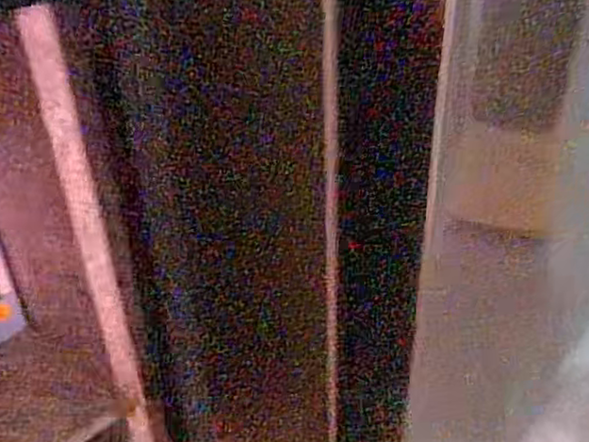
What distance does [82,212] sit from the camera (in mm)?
440

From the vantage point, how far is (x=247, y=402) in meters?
0.632

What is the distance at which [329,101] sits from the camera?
489 mm

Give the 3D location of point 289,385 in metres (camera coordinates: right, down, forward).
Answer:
(-0.005, 0.160, 0.631)

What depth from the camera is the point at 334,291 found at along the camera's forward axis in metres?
0.590

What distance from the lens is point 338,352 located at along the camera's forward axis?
0.627 metres

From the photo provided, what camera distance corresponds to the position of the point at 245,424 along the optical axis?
0.630m

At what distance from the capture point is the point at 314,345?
24.60 inches

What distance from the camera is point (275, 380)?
0.631 meters

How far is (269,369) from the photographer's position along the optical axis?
2.065 ft
